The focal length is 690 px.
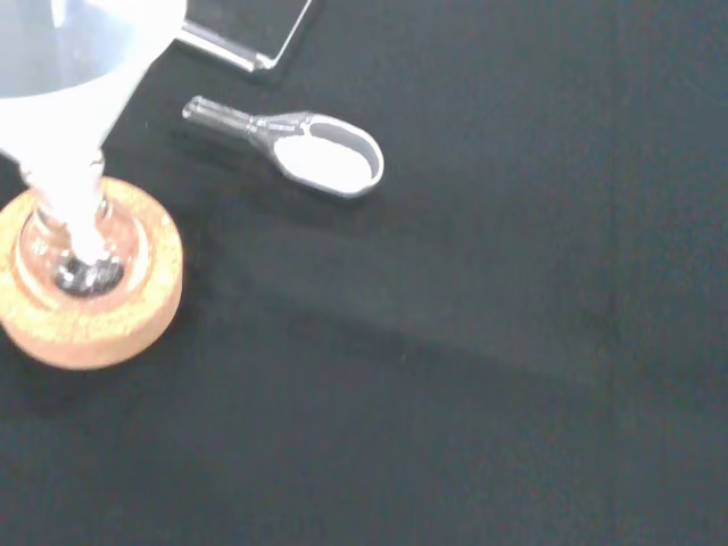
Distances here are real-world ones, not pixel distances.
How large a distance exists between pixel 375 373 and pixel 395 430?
28 millimetres

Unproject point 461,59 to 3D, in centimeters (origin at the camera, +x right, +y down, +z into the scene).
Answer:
(5.9, -13.4, 43.6)

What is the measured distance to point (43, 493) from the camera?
0.278 meters

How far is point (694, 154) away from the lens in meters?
0.451

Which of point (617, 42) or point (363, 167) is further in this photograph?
point (617, 42)

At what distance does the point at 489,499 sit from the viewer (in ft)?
1.053

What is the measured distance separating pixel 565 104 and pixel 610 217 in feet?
0.270

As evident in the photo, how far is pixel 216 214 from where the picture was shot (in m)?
0.349

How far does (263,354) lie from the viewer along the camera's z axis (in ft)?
1.061

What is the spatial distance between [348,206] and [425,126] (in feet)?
0.250

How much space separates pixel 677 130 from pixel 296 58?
250 mm

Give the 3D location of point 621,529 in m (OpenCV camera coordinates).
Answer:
(0.120, 0.121, 0.331)

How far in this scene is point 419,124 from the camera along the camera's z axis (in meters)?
0.406

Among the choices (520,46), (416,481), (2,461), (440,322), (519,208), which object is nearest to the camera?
(2,461)

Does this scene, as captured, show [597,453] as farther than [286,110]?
No

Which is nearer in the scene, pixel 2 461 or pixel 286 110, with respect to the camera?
pixel 2 461

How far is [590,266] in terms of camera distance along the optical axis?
392 millimetres

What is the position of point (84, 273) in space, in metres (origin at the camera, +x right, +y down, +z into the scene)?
(-0.110, 0.000, 0.273)

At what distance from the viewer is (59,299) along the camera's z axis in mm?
274

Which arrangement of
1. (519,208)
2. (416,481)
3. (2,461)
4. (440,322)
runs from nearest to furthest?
(2,461) → (416,481) → (440,322) → (519,208)

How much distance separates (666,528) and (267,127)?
0.281 metres

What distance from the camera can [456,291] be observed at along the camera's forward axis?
36.4 centimetres

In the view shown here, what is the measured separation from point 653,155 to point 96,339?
1.135ft
